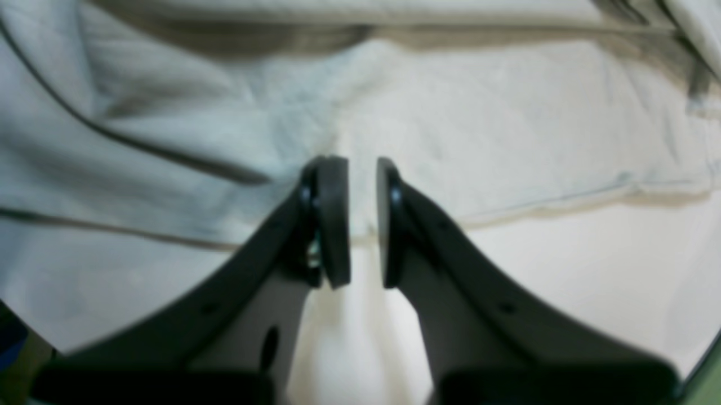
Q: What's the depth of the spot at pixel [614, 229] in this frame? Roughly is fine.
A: 20 cm
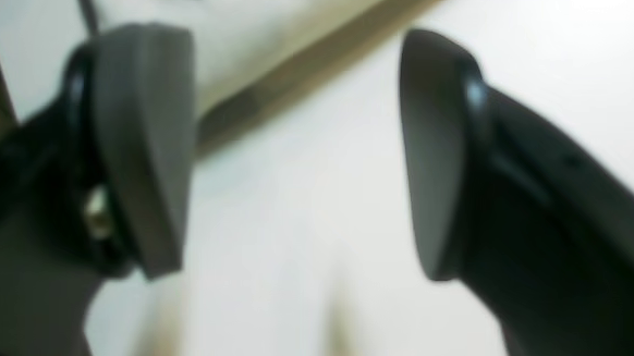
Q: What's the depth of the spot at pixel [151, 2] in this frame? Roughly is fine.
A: 20 cm
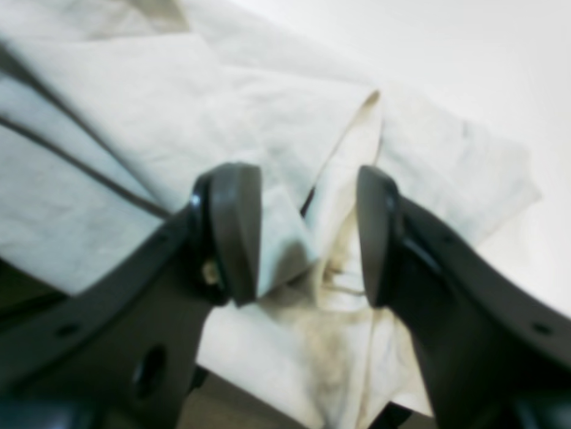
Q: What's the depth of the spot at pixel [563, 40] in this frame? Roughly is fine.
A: 16 cm
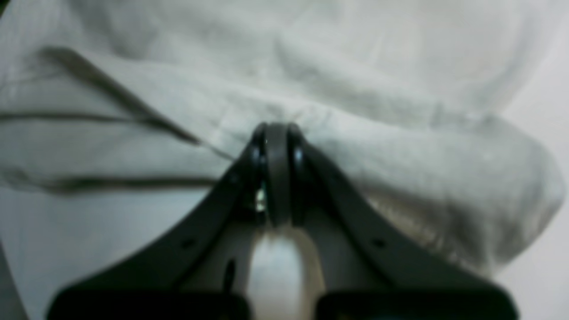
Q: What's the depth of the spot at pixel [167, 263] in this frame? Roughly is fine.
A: 5 cm
